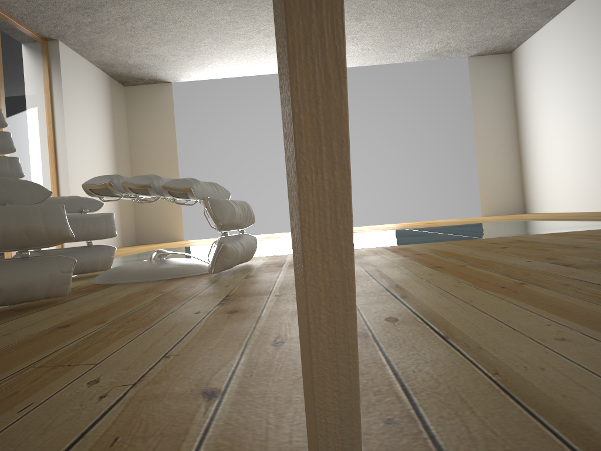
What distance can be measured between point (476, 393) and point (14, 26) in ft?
19.8

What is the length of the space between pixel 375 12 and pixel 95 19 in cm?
303

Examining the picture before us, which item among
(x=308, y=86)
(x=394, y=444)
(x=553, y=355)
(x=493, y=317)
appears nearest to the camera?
(x=308, y=86)

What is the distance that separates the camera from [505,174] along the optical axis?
7.91 metres

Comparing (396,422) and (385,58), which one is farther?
(385,58)

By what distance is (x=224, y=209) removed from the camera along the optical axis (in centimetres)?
199

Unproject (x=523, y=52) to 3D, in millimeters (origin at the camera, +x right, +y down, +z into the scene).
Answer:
(3213, -2262, 7484)

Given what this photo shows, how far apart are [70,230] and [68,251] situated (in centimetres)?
86

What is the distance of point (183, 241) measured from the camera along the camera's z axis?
795 cm

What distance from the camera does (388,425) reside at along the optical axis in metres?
0.47

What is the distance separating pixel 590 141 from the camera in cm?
594

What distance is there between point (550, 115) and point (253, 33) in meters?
3.99

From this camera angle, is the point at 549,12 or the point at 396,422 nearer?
the point at 396,422

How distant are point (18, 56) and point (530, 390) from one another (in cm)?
599

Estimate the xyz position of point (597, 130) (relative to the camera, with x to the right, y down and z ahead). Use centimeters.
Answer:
(329, -88, 577)

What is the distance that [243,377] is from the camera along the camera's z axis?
25.6 inches

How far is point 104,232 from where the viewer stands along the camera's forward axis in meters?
2.52

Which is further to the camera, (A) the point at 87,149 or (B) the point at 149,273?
(A) the point at 87,149

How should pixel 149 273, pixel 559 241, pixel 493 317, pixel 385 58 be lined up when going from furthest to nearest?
pixel 385 58
pixel 559 241
pixel 149 273
pixel 493 317

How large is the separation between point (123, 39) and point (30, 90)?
1.21 m

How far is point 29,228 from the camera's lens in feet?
4.86

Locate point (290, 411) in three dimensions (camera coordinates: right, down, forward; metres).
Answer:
(-0.01, 0.20, 0.52)

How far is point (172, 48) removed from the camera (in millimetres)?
6515
